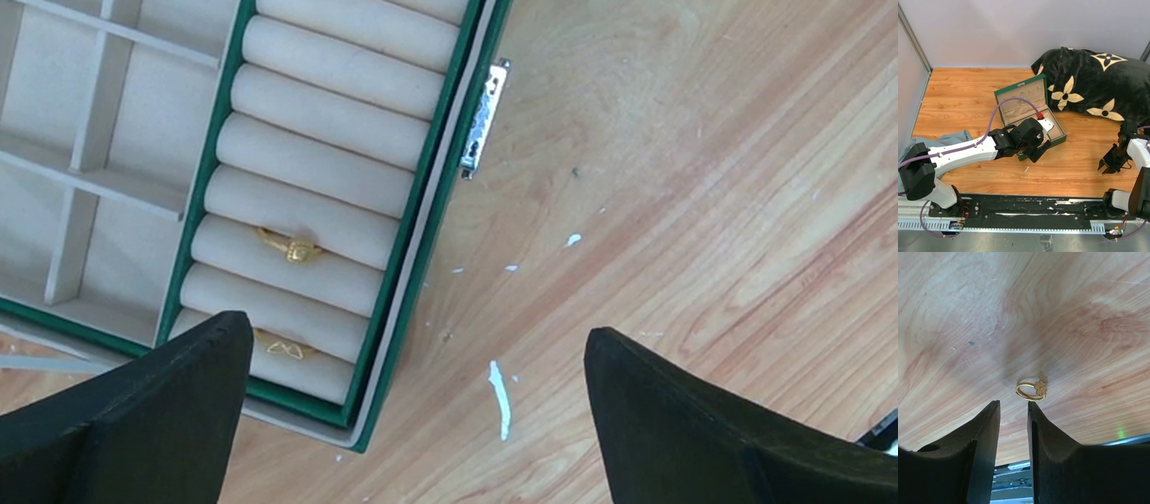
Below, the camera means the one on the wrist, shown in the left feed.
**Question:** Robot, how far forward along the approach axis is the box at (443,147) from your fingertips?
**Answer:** ~6.4 centimetres

